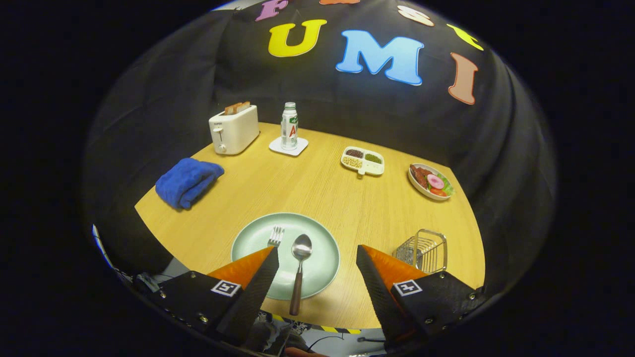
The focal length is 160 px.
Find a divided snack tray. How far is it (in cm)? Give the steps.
Pixel: (358, 164)
Edges: (341, 156), (384, 167)
Apparent size = sqrt((384 - 341)**2 + (167 - 156)**2) = 44 px
Physical size ~ 15.7 cm
Distance from the camera = focal length * physical size / apparent size = 160 * 15.7 / 44 = 57.1 cm
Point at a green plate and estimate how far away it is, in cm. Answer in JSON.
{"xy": [320, 266], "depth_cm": 25.9}
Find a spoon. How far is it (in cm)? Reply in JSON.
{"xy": [300, 249], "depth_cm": 28.5}
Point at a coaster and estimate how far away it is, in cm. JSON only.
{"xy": [276, 144], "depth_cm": 61.0}
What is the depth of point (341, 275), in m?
0.251
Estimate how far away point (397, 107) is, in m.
0.538
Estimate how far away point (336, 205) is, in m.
0.398
